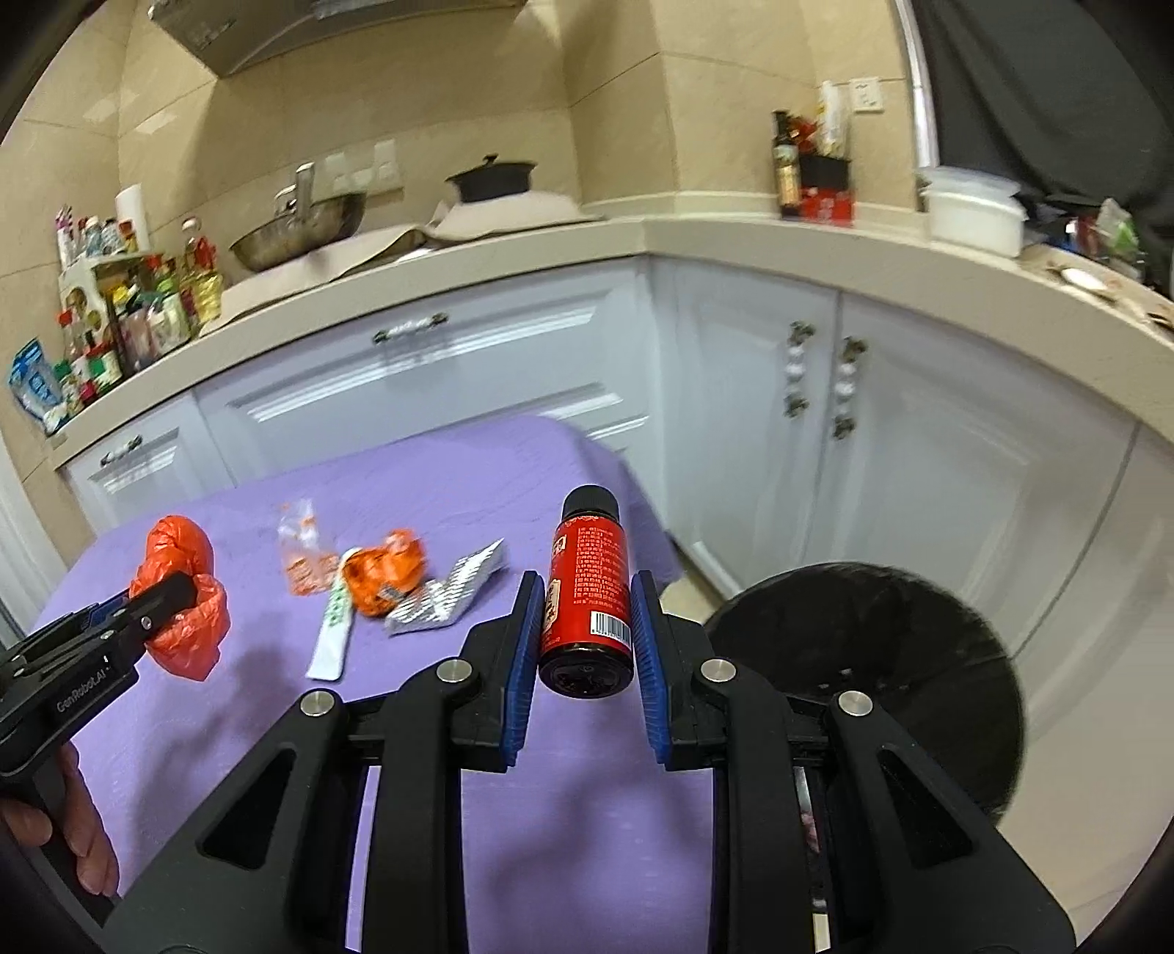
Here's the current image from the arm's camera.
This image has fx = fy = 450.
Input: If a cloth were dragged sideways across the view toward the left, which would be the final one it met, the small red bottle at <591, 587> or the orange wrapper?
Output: The orange wrapper
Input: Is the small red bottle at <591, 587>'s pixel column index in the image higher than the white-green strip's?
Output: Yes
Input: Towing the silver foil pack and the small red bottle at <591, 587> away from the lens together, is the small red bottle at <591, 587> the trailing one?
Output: Yes
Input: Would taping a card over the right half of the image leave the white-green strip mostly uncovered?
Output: Yes
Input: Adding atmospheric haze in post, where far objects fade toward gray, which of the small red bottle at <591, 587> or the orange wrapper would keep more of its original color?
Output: The small red bottle
